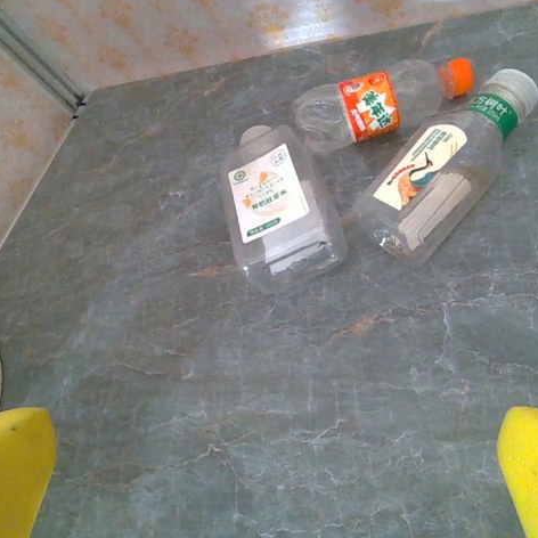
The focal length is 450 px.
Operator: If detections are sorted by top-left-origin y in descending order, which comes first, the white-capped bottle @ (284, 223) or the orange-label bottle @ (369, 99)?
Robot: the white-capped bottle
Operator: After turning the printed photo 360 degrees, which side of the orange-label bottle @ (369, 99) is the white-capped bottle @ (284, 223) on, right or left?
Robot: left
Operator: Which appears later when sweeping across the photo from right to left, the orange-label bottle @ (369, 99) or the white-capped bottle @ (284, 223)?
Robot: the white-capped bottle
